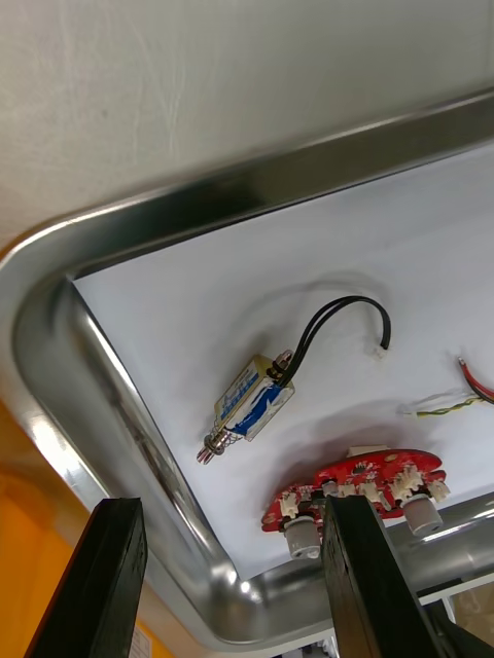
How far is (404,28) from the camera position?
109 millimetres

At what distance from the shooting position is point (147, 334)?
13.9cm

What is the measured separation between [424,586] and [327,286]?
7.77 inches

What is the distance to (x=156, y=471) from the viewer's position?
0.166 m

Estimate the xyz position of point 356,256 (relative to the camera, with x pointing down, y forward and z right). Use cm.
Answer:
(-2.2, 13.9, 4.1)

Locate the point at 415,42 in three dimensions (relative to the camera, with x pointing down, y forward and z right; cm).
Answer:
(-7.7, 11.1, 5.0)

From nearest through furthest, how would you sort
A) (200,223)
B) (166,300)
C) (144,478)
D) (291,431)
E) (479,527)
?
1. (200,223)
2. (166,300)
3. (144,478)
4. (291,431)
5. (479,527)

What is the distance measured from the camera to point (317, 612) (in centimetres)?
22.7

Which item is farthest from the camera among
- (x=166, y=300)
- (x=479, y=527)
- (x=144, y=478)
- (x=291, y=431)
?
(x=479, y=527)

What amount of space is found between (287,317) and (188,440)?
68 millimetres

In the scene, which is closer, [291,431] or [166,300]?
[166,300]

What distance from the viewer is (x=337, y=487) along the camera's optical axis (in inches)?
7.07

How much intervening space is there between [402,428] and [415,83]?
14.5 centimetres

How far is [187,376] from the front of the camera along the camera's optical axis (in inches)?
6.00

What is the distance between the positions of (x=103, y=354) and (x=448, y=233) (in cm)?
12.6

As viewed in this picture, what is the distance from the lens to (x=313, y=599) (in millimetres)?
231

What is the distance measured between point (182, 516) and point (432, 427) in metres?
0.127

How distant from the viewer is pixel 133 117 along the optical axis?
0.108 meters

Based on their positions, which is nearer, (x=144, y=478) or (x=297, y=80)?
(x=297, y=80)

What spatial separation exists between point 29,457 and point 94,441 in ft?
0.159

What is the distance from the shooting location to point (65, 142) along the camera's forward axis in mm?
108

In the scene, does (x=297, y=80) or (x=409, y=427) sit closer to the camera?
(x=297, y=80)

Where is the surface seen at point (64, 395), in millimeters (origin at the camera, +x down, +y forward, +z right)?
(23, 120, -52)
